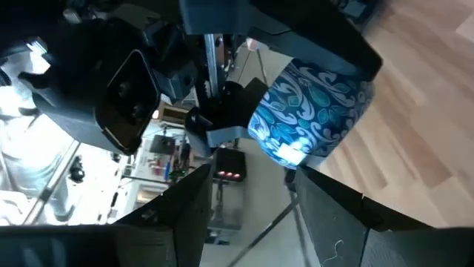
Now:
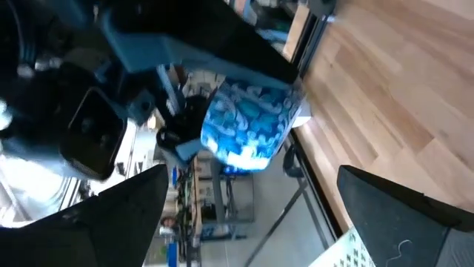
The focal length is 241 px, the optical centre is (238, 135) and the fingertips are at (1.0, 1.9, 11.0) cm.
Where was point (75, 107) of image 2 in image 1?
[116, 67]
